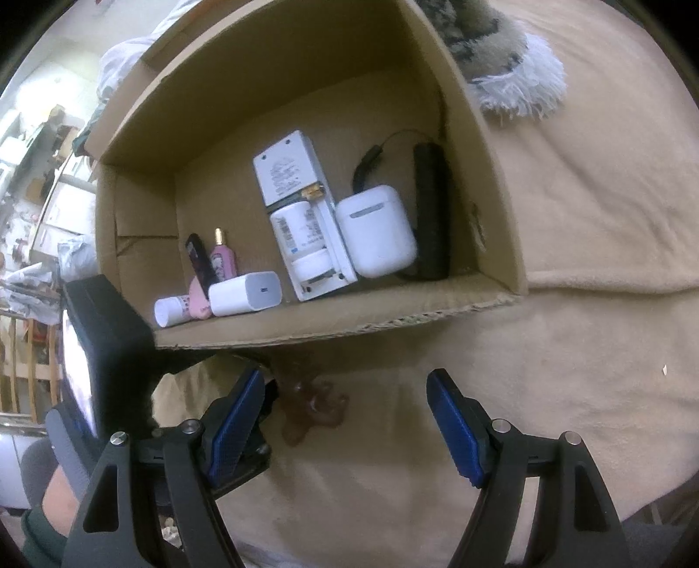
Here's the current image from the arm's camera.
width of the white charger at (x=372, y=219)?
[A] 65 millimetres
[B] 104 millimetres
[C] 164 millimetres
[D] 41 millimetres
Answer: D
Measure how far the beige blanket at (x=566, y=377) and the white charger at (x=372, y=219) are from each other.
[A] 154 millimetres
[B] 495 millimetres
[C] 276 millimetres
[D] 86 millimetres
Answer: A
